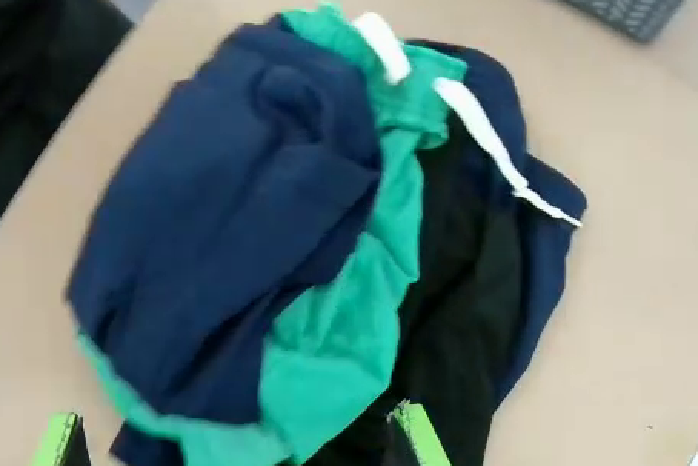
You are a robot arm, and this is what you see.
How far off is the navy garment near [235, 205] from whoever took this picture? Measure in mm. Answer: About 271 millimeters
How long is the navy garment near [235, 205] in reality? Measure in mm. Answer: About 205 millimeters
